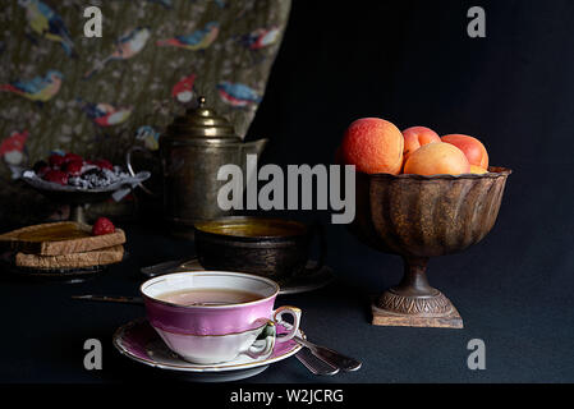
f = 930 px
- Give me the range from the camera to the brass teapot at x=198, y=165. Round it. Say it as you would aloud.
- one hundred twenty-one centimetres
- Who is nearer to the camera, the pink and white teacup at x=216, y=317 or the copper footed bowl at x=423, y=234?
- the pink and white teacup
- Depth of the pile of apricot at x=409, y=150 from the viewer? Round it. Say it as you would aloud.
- eighty-two centimetres
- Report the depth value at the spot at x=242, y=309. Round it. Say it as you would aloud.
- sixty-seven centimetres
